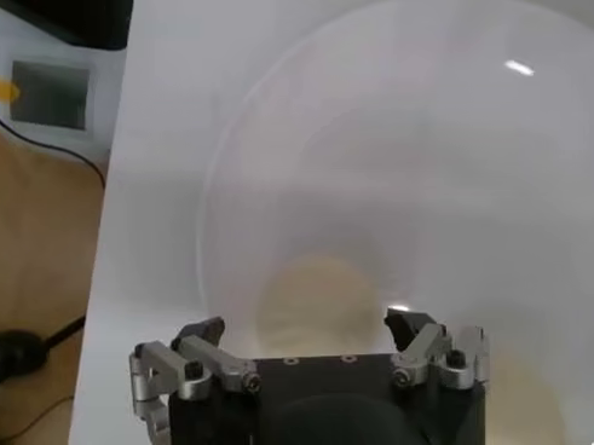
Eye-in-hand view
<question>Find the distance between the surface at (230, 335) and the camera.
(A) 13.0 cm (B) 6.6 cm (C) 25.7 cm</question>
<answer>(C)</answer>
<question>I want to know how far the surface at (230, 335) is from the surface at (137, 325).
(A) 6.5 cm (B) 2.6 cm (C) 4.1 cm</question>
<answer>(A)</answer>
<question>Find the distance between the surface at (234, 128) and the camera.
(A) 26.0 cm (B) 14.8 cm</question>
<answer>(A)</answer>
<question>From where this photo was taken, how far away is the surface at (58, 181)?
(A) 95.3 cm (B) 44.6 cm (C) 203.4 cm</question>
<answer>(A)</answer>
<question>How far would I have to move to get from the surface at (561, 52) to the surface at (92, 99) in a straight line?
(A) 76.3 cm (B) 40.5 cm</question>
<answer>(A)</answer>
